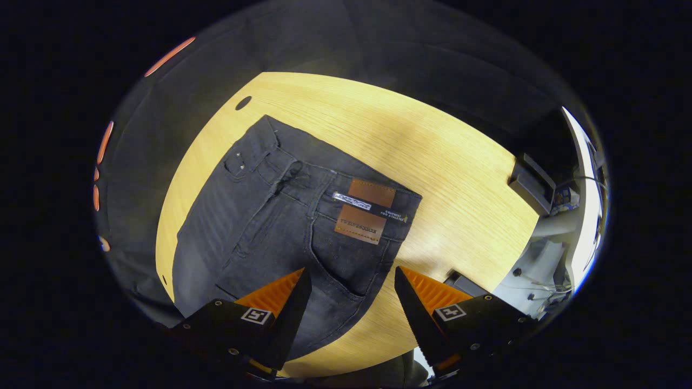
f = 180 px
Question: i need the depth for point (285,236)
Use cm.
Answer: 17.8 cm

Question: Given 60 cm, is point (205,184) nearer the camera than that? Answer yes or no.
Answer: Yes

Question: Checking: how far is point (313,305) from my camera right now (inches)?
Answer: 6.0 in

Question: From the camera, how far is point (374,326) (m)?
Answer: 0.144 m

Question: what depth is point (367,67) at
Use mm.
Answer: 487 mm

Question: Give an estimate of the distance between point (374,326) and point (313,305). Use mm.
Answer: 76 mm

